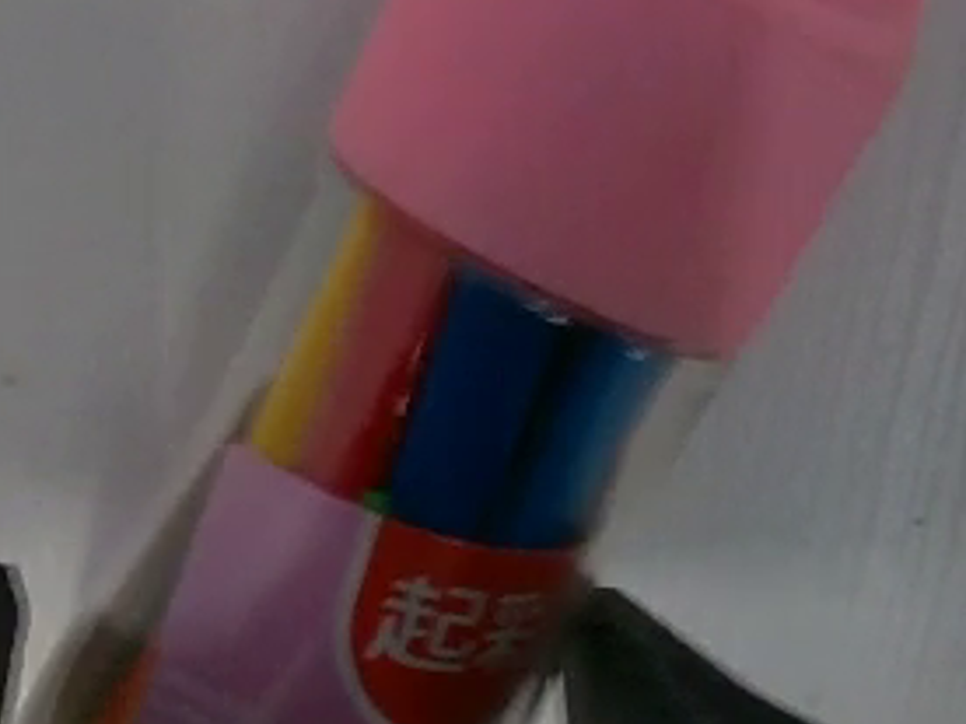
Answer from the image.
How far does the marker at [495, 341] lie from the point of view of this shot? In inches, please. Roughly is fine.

From the lens, the marker at [495, 341] is about 4 inches away.

